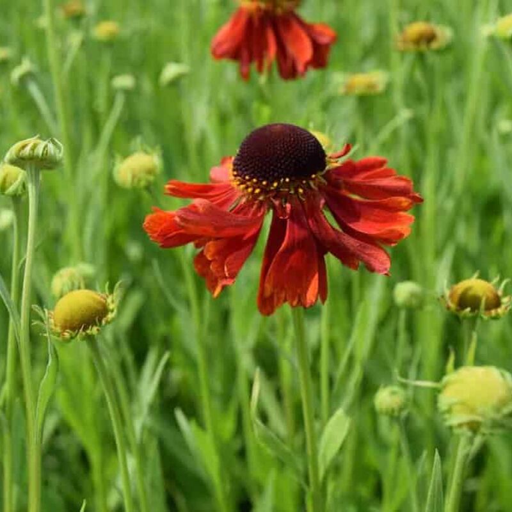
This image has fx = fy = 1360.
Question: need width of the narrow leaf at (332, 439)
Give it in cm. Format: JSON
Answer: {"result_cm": 0.6}

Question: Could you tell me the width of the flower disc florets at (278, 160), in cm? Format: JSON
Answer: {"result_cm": 2.2}

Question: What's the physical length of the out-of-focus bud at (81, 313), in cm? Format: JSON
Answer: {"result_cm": 1.6}

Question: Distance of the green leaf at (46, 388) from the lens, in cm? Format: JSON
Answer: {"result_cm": 29.5}

